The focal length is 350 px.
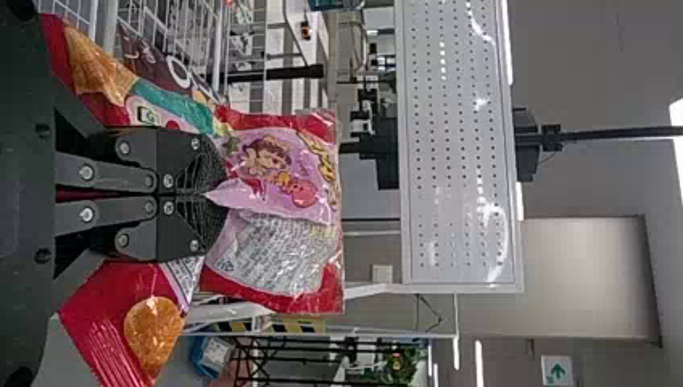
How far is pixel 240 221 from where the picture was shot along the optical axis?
19.1 cm
